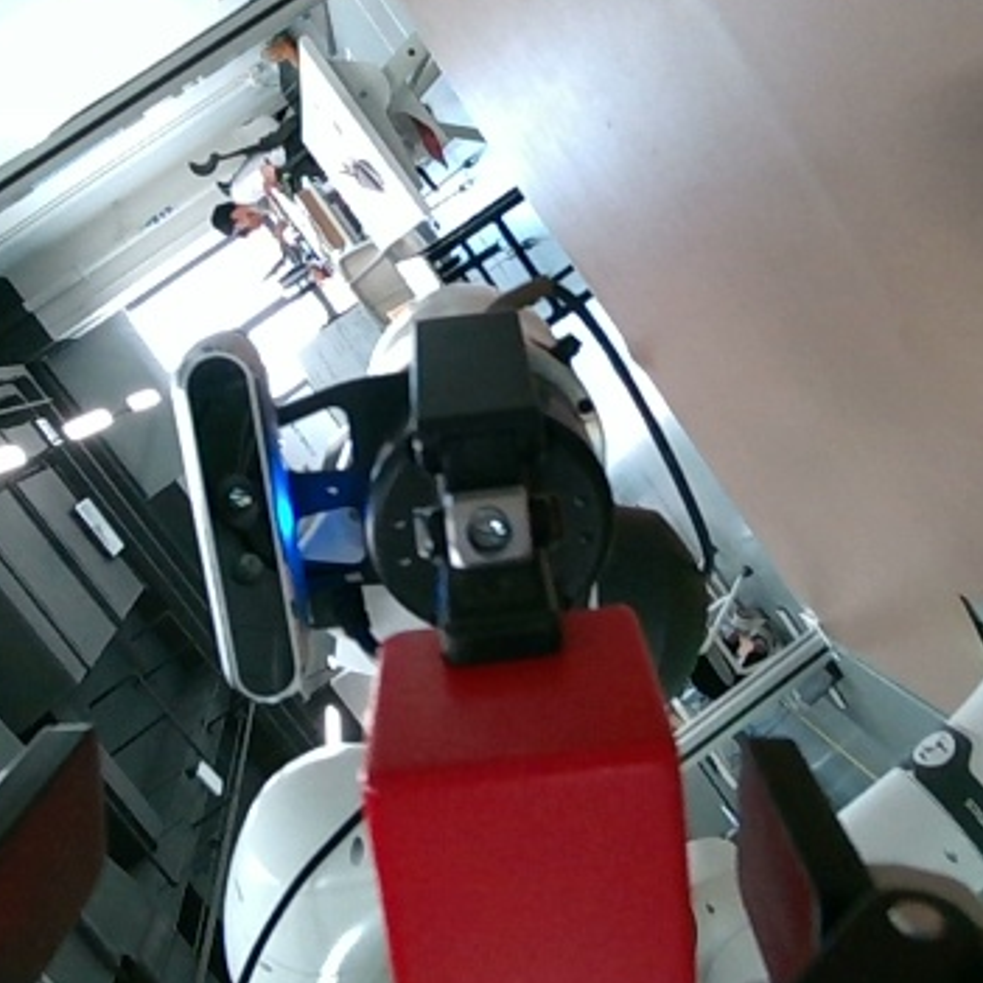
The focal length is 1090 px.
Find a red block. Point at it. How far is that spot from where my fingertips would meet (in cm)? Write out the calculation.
Where the fingertips would meet: at (431, 760), depth: about 16.4 cm
Red block: at (525, 782), depth: about 20.8 cm
Ahead = object depth - fingertip depth = 20.8 - 16.4 = 4.4 cm
Right of the fingertips: about 1.5 cm
Down from the fingertips: about 2.1 cm
Straight-line distance = sqrt(ahead^2 + right^2 + down^2) = sqrt(4.4^2 + 1.5^2 + 2.1^2) = 5.1 cm
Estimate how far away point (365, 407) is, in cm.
34.5
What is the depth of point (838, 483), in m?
1.074
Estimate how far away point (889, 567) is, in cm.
109.1
